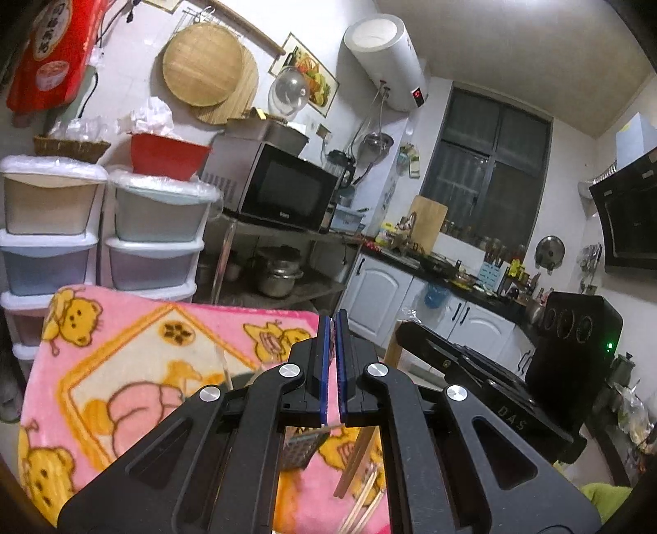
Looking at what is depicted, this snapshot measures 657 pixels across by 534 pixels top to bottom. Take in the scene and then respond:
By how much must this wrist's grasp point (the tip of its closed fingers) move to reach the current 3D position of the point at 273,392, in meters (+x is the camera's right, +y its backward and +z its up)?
(-0.015, 0.066, -0.003)

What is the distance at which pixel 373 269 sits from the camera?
5.844 ft

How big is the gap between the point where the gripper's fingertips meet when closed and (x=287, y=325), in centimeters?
62.6

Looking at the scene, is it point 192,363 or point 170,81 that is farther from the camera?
point 170,81

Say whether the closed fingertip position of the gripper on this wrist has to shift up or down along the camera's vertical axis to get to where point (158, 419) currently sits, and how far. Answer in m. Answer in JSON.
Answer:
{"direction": "down", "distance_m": 0.207}

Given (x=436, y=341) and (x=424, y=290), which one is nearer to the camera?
(x=436, y=341)

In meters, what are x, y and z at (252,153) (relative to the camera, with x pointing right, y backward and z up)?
(-0.254, -0.776, 0.365)

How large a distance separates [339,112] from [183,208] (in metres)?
1.389

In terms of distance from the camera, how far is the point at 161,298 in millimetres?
648

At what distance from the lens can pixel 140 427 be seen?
233 mm

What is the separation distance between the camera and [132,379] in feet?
0.999

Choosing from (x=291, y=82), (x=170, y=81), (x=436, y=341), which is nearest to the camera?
(x=436, y=341)

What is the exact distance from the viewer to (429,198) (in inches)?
87.63

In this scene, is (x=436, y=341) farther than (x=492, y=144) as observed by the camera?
No

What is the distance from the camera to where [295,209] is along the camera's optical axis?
3.156ft

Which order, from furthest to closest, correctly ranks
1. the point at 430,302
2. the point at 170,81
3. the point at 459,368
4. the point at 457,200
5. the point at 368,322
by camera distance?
the point at 457,200 → the point at 368,322 → the point at 430,302 → the point at 170,81 → the point at 459,368

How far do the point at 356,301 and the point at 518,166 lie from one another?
200.1 centimetres

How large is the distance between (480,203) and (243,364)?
2.311m

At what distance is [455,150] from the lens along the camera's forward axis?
2094mm

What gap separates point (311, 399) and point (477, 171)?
2.578m

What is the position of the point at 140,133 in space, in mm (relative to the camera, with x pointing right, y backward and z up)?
(-493, -464, 338)

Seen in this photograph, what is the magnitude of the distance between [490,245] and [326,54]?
1952mm

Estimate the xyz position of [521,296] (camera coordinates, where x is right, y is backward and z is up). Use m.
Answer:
(1.528, -1.562, -0.276)

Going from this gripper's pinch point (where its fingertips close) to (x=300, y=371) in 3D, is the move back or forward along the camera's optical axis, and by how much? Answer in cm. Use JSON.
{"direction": "back", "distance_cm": 5.6}

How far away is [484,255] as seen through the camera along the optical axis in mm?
1888

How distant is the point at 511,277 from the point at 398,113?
66.52 inches

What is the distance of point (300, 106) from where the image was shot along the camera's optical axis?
3.680ft
